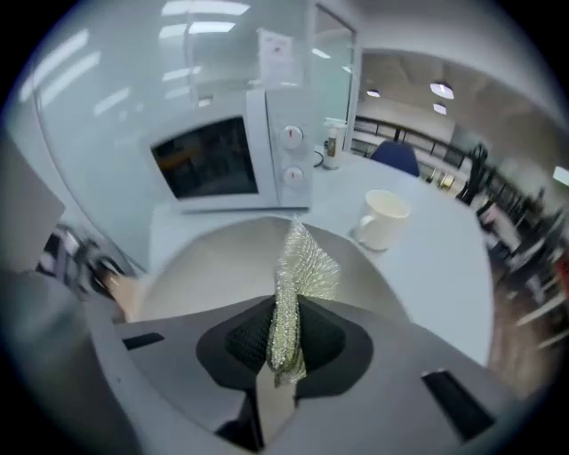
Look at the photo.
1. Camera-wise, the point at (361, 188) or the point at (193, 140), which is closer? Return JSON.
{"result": "point at (193, 140)"}
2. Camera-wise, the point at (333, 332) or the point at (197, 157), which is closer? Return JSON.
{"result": "point at (333, 332)"}
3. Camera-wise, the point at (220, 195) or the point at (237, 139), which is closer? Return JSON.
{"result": "point at (237, 139)"}
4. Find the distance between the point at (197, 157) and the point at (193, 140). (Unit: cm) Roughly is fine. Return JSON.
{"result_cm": 4}
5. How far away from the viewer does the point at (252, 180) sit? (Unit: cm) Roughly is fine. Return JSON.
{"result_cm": 27}
